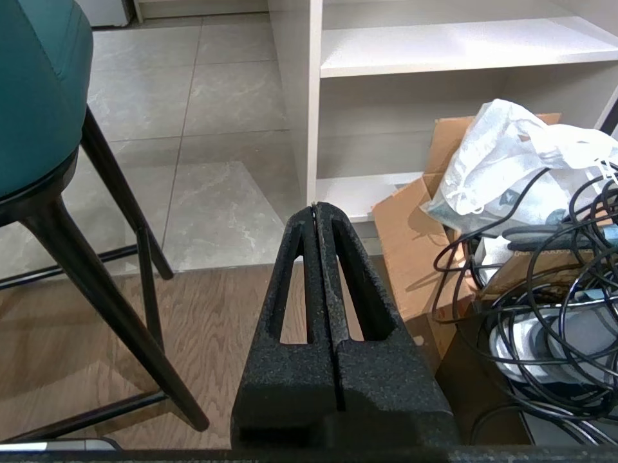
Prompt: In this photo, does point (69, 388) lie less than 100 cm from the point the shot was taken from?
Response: yes

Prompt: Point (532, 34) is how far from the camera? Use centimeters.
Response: 79.7 cm

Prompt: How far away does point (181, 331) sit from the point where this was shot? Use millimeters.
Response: 860 mm

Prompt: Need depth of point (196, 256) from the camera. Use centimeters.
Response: 100.8 cm

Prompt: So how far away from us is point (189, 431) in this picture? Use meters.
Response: 0.721 m

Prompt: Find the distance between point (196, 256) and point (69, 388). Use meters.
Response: 0.386 m

